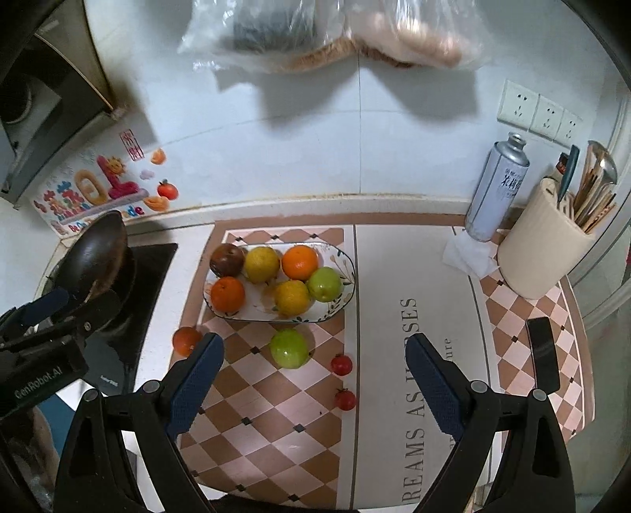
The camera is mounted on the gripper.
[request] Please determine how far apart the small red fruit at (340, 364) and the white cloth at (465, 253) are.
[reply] about 324 millimetres
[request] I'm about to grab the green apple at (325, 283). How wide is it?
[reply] about 52 millimetres
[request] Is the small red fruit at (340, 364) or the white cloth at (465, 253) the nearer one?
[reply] the small red fruit
